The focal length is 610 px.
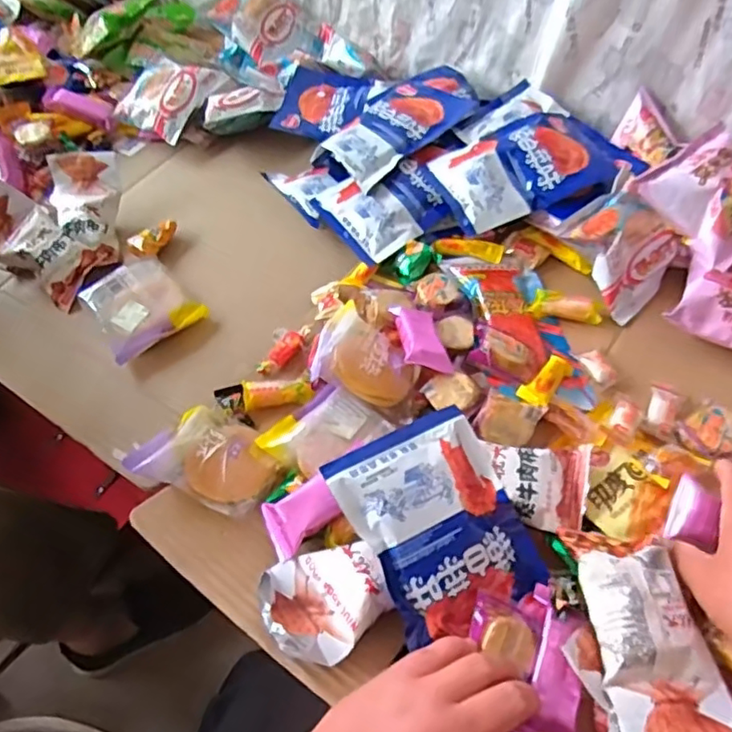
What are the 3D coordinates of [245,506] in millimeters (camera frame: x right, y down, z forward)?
(-92, 107, 463)

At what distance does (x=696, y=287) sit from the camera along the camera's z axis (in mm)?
541

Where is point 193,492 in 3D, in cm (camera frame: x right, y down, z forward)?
(-13.7, 10.1, 48.5)

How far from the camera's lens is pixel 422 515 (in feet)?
1.370

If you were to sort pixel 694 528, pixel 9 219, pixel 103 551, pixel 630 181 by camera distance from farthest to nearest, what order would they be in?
pixel 103 551
pixel 9 219
pixel 630 181
pixel 694 528

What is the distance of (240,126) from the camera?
2.489 feet

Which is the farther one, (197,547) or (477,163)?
(477,163)

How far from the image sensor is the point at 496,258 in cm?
62.8

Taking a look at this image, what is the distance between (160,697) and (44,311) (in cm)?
56.1

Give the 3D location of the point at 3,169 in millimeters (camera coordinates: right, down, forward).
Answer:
(-440, -238, 739)

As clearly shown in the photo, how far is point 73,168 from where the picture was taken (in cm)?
68.5

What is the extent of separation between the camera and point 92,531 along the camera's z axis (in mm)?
704

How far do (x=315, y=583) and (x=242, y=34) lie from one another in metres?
0.709

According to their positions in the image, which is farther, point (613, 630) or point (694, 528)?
point (694, 528)

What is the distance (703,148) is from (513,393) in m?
0.300

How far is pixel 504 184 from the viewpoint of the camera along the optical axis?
0.606 meters

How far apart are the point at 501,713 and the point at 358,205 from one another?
1.586 feet

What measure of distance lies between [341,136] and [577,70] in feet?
0.870

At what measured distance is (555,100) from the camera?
674 mm

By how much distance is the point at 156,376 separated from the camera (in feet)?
1.918

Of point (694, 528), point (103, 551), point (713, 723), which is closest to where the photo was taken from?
point (713, 723)

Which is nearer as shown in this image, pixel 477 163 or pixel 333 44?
pixel 477 163

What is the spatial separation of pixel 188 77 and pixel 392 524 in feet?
2.108
